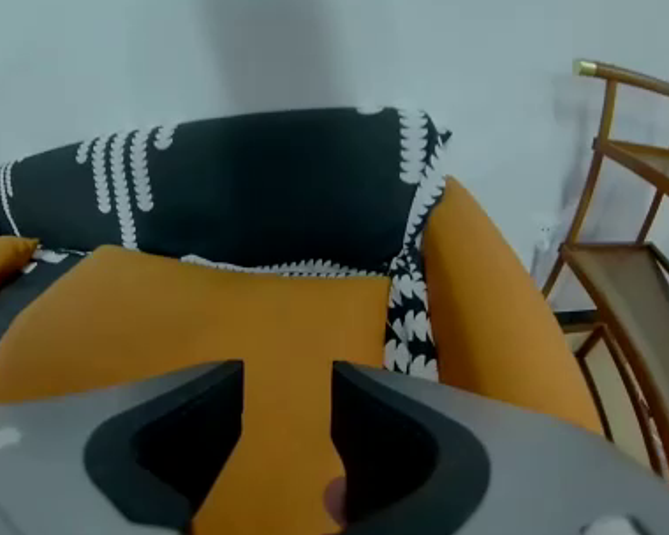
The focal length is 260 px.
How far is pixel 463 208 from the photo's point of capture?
1.230ft

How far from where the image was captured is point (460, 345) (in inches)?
10.73

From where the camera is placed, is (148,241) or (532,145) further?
(148,241)

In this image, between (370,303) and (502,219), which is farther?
(502,219)

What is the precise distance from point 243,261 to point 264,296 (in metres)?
0.19

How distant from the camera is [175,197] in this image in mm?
447

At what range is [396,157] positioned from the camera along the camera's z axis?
0.40m

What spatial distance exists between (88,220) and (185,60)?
0.45 meters

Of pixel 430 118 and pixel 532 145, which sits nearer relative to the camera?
pixel 430 118

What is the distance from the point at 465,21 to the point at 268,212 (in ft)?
1.52

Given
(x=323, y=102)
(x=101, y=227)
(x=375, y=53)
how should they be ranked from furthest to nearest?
(x=101, y=227) → (x=323, y=102) → (x=375, y=53)

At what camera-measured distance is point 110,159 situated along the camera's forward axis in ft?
1.37

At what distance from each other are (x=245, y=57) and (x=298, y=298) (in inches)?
16.19

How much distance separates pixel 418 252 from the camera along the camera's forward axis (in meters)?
0.42

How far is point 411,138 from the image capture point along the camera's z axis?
389 millimetres

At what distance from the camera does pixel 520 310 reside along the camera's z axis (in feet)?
0.79

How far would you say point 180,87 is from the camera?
0.38m

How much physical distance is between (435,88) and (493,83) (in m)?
0.11

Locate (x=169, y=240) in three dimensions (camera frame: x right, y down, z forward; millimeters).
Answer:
(-342, -52, 488)

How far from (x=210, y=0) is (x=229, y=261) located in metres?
0.48

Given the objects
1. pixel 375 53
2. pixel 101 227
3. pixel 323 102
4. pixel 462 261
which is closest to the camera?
pixel 462 261

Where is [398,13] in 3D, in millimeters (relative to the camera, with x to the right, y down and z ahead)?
(116, -386, 307)

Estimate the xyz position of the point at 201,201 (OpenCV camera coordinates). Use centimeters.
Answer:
(-24.8, -12.2, 44.7)
